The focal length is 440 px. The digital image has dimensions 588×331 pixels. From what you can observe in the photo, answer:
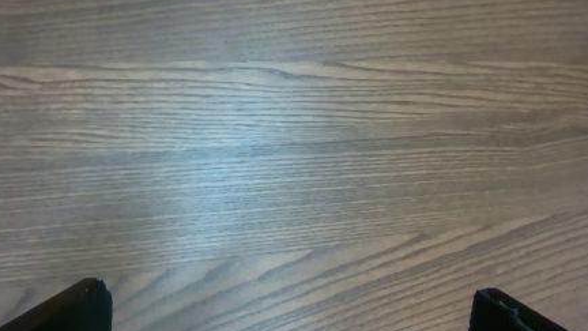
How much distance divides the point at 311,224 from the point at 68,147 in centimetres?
20.0

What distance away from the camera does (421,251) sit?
0.41 meters

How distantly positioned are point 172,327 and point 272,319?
0.257ft

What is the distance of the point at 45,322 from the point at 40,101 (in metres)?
0.30

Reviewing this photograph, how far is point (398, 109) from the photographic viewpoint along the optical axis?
1.368ft

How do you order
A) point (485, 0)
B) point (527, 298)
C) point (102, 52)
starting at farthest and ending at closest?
point (485, 0) > point (527, 298) > point (102, 52)

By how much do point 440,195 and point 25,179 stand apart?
13.73 inches

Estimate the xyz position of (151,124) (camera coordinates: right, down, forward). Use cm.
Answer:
(-11.3, -3.3, 35.0)

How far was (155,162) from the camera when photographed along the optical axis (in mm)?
347

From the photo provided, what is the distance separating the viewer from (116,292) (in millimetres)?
329

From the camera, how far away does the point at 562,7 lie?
0.50 m

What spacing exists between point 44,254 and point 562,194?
485 millimetres

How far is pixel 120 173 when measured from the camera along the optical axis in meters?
0.34

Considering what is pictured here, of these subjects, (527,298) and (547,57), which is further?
(547,57)

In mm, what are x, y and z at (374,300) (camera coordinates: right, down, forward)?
(70, 116, 388)

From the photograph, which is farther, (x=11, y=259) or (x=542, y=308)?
(x=542, y=308)

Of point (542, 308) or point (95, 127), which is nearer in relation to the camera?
point (95, 127)

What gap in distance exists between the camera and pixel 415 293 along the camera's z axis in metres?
0.40

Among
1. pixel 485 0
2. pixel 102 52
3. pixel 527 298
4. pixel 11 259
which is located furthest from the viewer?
pixel 485 0

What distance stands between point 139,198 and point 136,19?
145 mm

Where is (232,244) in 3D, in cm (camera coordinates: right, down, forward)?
(-5.0, 6.3, 35.8)

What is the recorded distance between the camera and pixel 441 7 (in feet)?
1.47

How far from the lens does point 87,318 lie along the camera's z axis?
0.09 m
